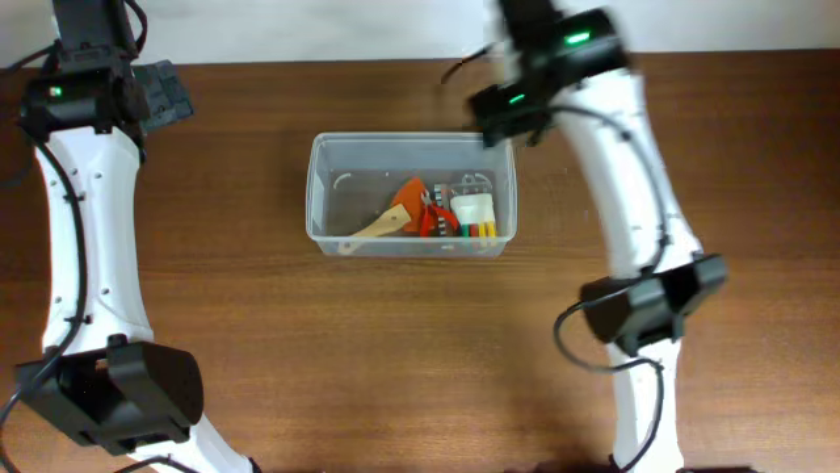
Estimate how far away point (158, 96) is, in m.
0.67
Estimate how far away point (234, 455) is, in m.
0.66
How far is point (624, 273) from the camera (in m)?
0.54
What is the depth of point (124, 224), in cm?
48.0
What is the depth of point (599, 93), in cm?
51.6
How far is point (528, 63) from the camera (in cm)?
55.7
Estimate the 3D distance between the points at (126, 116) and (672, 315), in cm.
52.6
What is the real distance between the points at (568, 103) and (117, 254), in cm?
40.1
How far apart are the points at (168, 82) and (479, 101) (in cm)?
36.3
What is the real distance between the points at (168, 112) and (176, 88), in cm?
3.6
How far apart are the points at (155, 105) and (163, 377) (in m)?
0.35
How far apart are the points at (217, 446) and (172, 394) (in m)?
0.18
